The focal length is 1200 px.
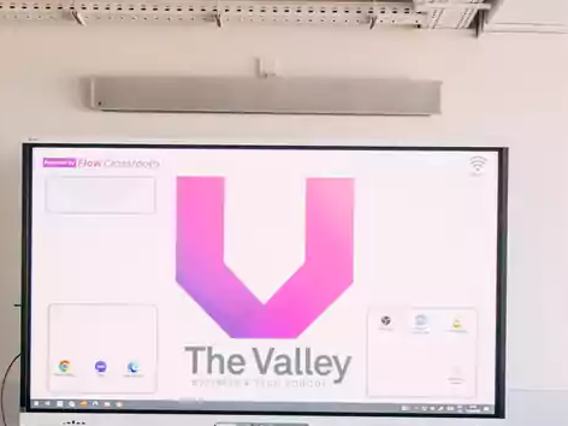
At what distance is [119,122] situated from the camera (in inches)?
229

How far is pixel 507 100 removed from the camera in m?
5.86

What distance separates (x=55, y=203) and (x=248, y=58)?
3.91 feet

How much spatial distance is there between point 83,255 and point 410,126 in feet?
5.52

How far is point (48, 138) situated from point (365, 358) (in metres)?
1.75

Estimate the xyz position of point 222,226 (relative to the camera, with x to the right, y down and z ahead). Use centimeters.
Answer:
(-28, 6, 549)

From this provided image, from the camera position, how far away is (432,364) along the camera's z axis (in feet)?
17.9

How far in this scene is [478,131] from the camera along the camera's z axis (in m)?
5.84

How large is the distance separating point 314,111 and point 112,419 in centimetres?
173

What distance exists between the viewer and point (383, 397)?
5.44 m

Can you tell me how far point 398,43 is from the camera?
5898 millimetres

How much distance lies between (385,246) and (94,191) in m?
1.35

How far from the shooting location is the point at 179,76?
582 centimetres

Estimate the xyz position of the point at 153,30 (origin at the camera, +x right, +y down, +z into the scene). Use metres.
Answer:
(-0.63, -0.88, 5.91)

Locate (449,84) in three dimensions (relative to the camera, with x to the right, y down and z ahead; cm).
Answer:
(80, -61, 588)

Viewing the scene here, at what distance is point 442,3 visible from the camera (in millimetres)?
5391

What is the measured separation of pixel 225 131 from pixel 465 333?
1.49 meters

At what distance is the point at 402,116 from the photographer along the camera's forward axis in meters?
5.83
